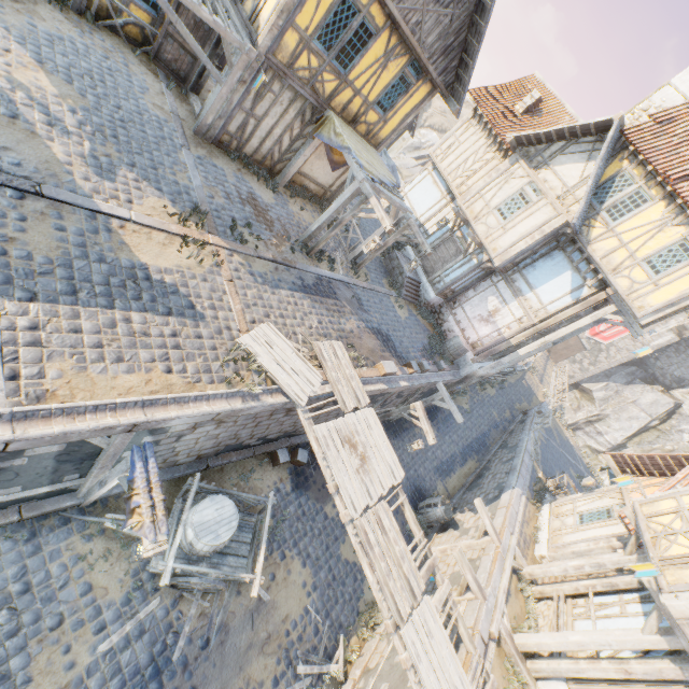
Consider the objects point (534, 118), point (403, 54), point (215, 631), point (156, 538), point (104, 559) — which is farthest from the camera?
point (534, 118)

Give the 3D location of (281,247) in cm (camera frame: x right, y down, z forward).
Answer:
(-197, -305, 1080)

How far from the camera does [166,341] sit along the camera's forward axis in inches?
248

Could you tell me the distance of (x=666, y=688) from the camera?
733cm

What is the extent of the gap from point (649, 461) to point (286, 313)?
15065mm

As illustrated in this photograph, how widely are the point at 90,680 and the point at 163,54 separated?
50.5 feet

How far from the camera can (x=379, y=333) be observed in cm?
1277

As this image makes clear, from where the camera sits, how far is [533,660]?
886 cm

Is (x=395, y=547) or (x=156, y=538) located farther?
(x=395, y=547)

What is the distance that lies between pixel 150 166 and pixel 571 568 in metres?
16.2

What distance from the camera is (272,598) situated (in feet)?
28.3

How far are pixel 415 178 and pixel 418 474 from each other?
1644 cm

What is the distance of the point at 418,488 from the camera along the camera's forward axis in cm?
1541

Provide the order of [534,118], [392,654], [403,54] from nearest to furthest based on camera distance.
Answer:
[392,654] < [403,54] < [534,118]

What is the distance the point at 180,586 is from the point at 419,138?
59.5 metres

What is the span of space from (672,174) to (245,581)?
17623 millimetres

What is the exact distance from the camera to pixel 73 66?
26.6ft

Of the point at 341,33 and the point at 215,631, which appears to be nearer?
the point at 215,631

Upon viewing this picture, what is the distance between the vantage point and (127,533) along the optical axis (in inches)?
271

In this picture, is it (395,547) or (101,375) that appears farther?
(395,547)

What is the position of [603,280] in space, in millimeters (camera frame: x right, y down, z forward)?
(10287, -2545, 13688)

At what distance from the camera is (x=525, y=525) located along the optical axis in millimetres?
13664

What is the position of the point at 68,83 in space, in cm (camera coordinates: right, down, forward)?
(-619, -585, 772)
